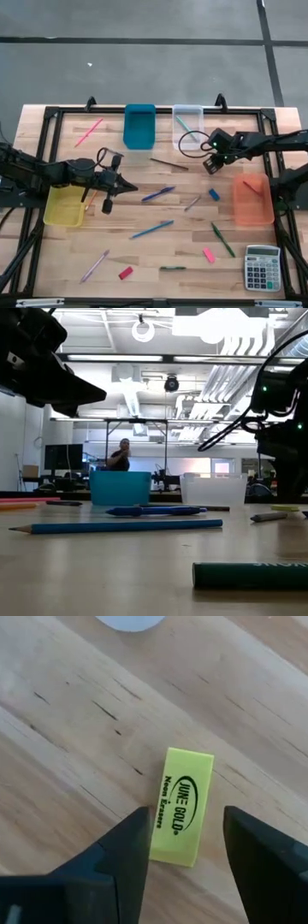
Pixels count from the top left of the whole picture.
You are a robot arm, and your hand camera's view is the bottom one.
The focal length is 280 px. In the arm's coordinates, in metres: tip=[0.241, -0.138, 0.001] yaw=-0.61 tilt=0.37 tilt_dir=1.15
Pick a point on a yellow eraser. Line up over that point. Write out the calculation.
Yellow eraser: at (183, 797)
Where the gripper would land: (190, 815)
Gap right in the image ≈ -0.003 m
Gap up in the image ≈ 0.008 m
Image right, in the arm's axes = (cos(yaw), sin(yaw)) = (cos(-0.61), sin(-0.61)) = (0.820, -0.573)
Image up, in the arm's axes = (-sin(yaw), cos(yaw)) = (0.573, 0.820)
Move = gap right × image right + gap up × image up = -0.003 × (0.820, -0.573) + 0.008 × (0.573, 0.820) = (0.002, 0.008) m
Goal = tip + move = (0.241, -0.138) + (0.002, 0.008) = (0.243, -0.130) m
Length of the move = √(0.002² + 0.008²) = 0.008 m
Lined up already (within 0.02 m)? 0.008 < 0.02, so yes
